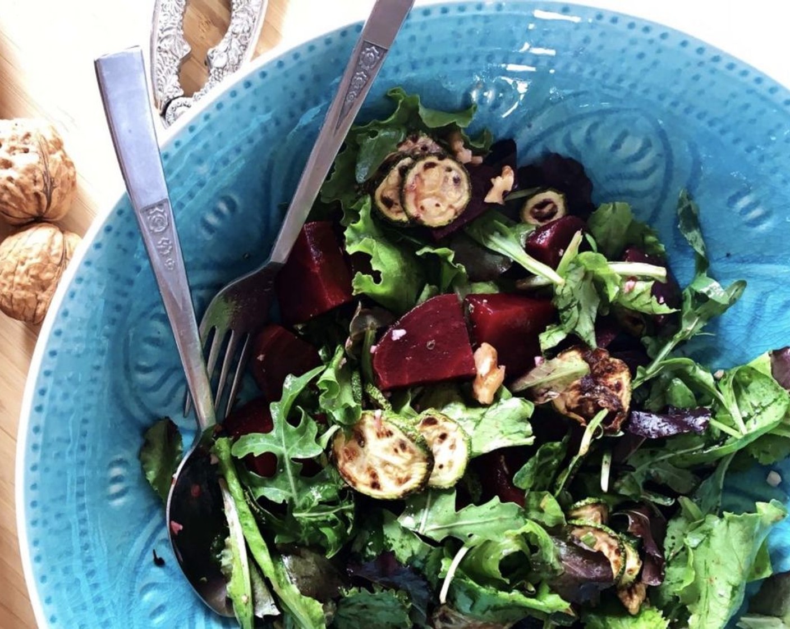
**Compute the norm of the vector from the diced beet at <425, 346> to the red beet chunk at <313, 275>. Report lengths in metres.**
0.048

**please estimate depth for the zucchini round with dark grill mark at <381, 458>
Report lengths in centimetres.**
44.3

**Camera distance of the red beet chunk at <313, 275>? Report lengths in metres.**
0.452

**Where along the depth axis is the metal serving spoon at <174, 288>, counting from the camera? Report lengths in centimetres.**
42.7

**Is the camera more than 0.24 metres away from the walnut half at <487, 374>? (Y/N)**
Y

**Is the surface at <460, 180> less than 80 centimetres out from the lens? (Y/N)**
Y

